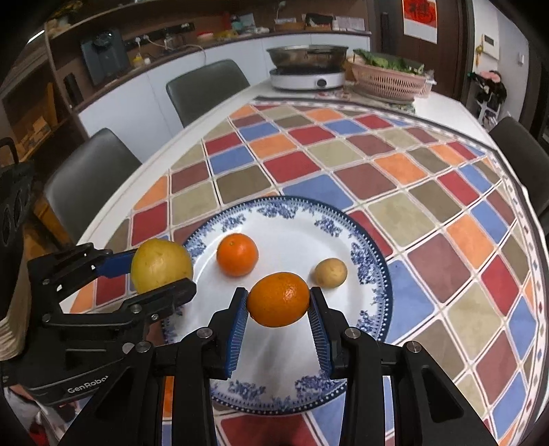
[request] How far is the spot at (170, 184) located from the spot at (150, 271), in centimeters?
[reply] 24.6 cm
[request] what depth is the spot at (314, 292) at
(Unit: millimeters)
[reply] 111 mm
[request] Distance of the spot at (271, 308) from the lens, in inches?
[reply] 4.0 in
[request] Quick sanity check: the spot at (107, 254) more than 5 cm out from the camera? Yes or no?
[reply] yes
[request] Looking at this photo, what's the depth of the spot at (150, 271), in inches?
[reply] 4.9 in
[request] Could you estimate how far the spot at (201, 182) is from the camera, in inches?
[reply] 12.1 in
